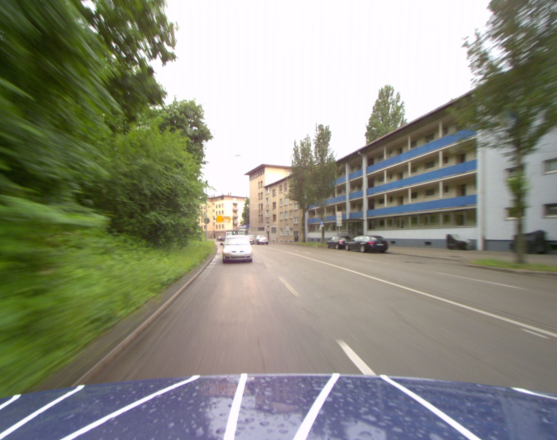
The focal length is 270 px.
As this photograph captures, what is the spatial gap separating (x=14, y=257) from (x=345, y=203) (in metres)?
41.9

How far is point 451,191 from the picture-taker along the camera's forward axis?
2624 centimetres

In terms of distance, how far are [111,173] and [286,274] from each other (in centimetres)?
824

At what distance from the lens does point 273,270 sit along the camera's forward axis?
12.2 metres

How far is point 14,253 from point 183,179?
47.8ft

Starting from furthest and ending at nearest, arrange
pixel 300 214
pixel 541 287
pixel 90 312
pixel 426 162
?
1. pixel 300 214
2. pixel 426 162
3. pixel 541 287
4. pixel 90 312

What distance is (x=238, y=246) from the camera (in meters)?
14.9

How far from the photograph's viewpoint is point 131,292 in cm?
545

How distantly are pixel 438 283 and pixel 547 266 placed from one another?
8007mm

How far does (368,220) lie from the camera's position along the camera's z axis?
1382 inches

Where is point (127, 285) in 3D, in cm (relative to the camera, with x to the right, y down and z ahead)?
(-332, 142, 550)

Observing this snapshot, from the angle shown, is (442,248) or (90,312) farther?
(442,248)

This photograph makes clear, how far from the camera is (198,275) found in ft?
33.6

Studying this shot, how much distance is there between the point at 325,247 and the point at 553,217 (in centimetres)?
1873

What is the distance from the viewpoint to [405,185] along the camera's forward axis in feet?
97.0

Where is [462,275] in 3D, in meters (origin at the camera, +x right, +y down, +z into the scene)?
(7.05, 2.22, 11.51)

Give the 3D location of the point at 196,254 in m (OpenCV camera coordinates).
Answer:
(-4.52, 1.85, 14.18)

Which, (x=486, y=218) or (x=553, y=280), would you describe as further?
(x=486, y=218)

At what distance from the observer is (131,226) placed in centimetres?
1226

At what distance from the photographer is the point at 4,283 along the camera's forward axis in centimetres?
235

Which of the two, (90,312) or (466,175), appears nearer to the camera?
(90,312)

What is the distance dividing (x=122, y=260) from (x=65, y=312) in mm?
6969

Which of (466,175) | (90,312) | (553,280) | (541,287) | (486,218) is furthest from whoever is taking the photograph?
(466,175)
